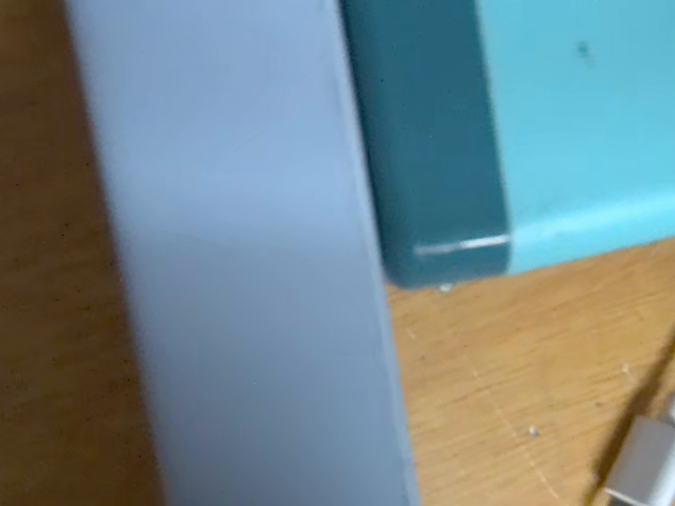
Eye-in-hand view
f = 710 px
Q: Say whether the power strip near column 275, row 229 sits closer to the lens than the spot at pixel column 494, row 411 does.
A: yes
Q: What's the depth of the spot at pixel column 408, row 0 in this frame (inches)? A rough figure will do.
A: 3 inches
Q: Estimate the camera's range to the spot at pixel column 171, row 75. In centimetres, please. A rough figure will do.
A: 7 centimetres
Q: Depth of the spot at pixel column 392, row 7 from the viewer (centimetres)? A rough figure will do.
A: 7 centimetres
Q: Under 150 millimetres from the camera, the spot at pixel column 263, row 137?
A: yes
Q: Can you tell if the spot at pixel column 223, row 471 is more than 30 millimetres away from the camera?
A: yes
